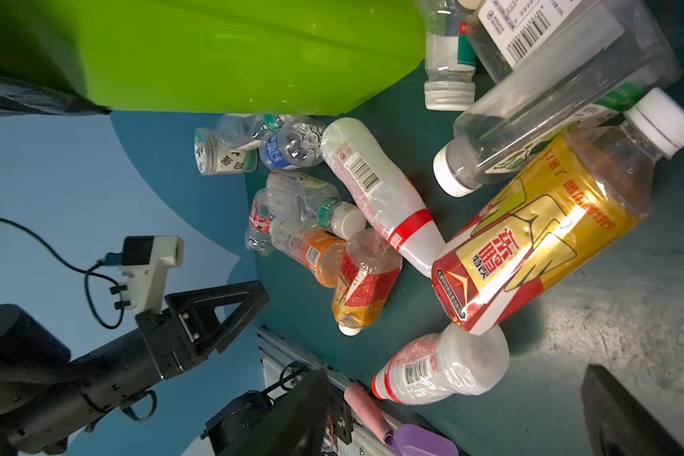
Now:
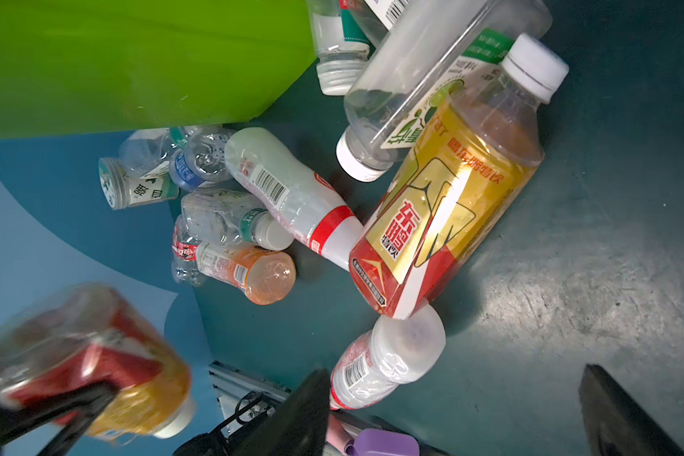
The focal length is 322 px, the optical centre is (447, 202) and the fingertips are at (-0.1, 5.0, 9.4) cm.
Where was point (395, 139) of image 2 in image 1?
[500, 166]
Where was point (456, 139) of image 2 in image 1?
[574, 182]
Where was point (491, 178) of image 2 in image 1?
[602, 224]
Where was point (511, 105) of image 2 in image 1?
[631, 155]
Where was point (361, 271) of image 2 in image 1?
[445, 283]
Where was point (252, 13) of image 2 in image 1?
[365, 24]
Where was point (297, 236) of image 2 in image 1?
[378, 232]
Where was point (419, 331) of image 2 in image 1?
[485, 348]
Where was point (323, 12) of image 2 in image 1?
[440, 34]
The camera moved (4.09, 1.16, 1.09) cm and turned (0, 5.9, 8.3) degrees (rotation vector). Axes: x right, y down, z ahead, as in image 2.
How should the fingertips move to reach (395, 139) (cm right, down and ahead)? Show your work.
Match in image 1: (500, 166)
Lens distortion: small
Without the rotation = (500, 166) rotated by (0, -5.9, -8.3) degrees = (461, 162)
Parallax in x = 461 - 395 = 66 px
Pixels from centre = 461 - 447 = 14 px
Depth = (focal length * move right - pixels from centre * move ahead) / parallax = (322 * 4.09 - 14 * 1.09) / 66 = (1316.98 - 15.26) / 66 = 1301.72 / 66 = 19.7 cm
Right of the camera ~ -3.2 cm
Down from the camera ~ -3.6 cm
Offset = (right, down, depth) - fingertips = (-3.2, -3.6, 19.7) - (-0.1, 5.0, 9.4) = (-3.1, -8.6, 10.3) cm
Would the fingertips close on that exact spot? no
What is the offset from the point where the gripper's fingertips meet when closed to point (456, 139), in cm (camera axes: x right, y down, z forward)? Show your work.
Match in image 1: (574, 182)
Lens distortion: small
Without the rotation = (574, 182) rotated by (0, -5.9, -8.3) degrees = (533, 167)
Parallax in x = 533 - 456 = 77 px
Pixels from centre = 533 - 447 = 86 px
Depth = (focal length * move right - pixels from centre * move ahead) / parallax = (322 * 4.09 - 86 * 1.09) / 77 = (1316.98 - 93.74) / 77 = 1223.24 / 77 = 15.9 cm
Right of the camera ~ 0.4 cm
Down from the camera ~ -2.9 cm
Offset = (right, down, depth) - fingertips = (0.4, -2.9, 15.9) - (-0.1, 5.0, 9.4) = (0.5, -7.9, 6.5) cm
Would the fingertips close on that exact spot? no
